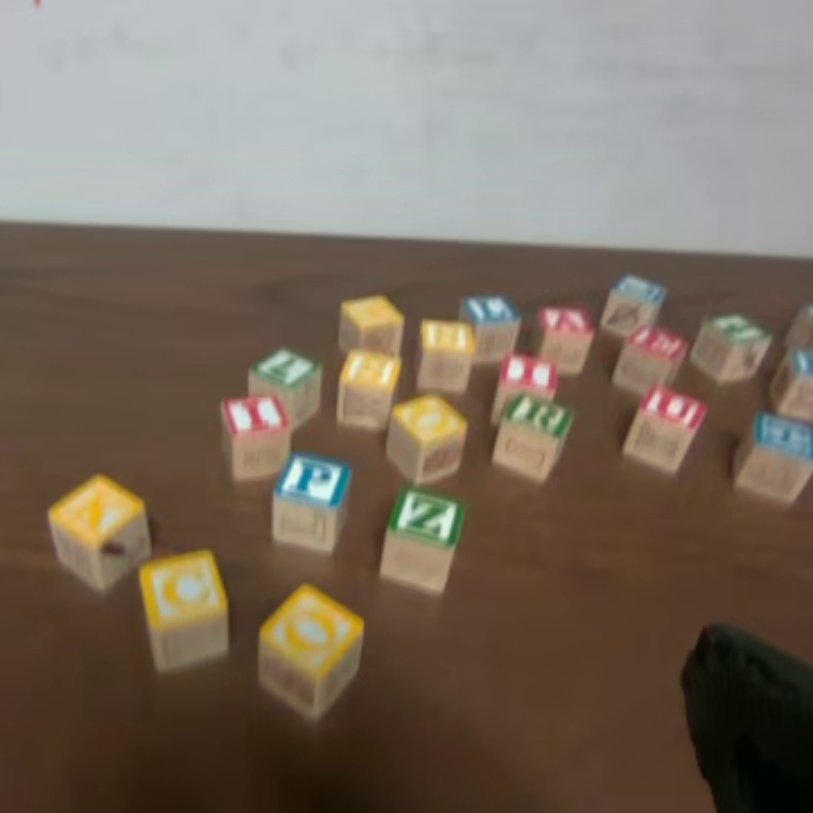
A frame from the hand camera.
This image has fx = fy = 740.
So in this frame, is the gripper off to the right or the left of the green block at column 427, row 518?
left
Please determine whether the yellow block at column 310, row 628 exceeds 10 cm in straight-line distance from the gripper's fingertips. (Y/N)
Y
